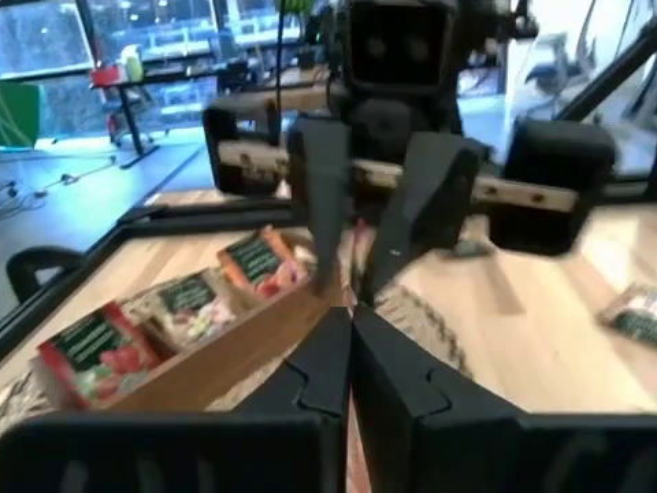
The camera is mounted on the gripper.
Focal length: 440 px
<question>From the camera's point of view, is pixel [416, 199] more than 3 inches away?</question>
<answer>Yep</answer>
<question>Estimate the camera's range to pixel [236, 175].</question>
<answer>Approximately 9.4 inches</answer>
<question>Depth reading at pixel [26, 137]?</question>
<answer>Approximately 165.2 inches</answer>
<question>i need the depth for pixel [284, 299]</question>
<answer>Approximately 14.3 inches</answer>
